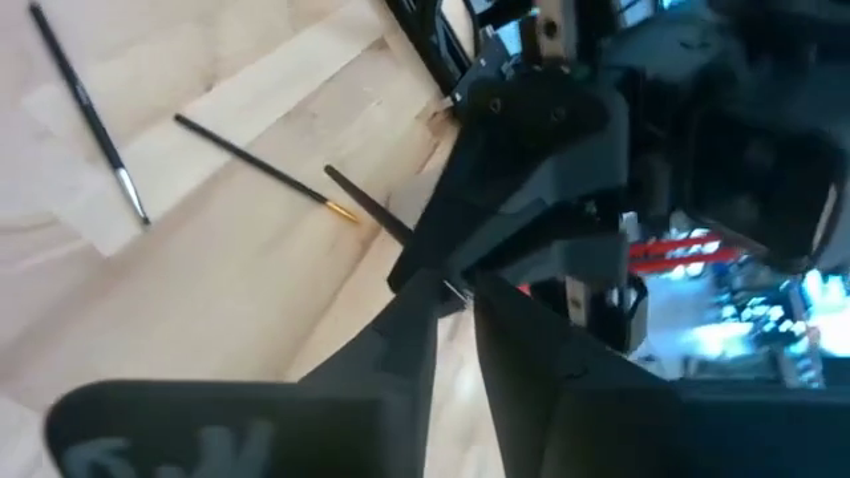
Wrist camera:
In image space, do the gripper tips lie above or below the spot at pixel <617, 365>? above
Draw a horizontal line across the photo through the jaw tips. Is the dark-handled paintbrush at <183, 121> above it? yes
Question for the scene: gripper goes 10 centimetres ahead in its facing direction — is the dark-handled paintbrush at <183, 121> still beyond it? yes
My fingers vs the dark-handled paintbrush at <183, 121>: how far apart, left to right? 17.7 centimetres to the left
